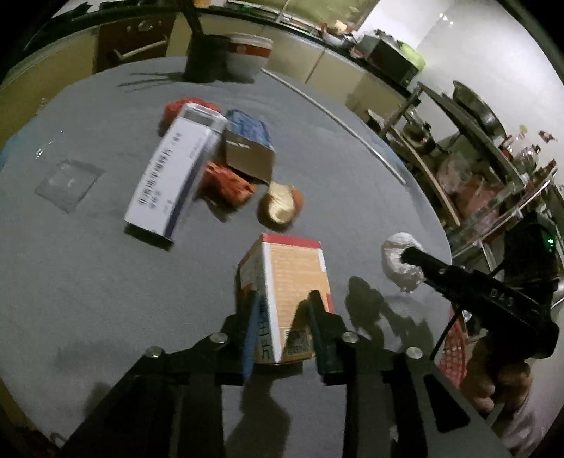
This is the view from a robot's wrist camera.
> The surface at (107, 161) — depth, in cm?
16.4 centimetres.
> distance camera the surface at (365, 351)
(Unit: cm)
6.6 centimetres.
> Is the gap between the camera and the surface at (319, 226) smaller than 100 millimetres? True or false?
False.
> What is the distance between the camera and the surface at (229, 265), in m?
0.171 metres.
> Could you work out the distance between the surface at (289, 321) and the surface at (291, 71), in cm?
154.2 centimetres.
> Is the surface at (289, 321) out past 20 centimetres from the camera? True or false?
False.
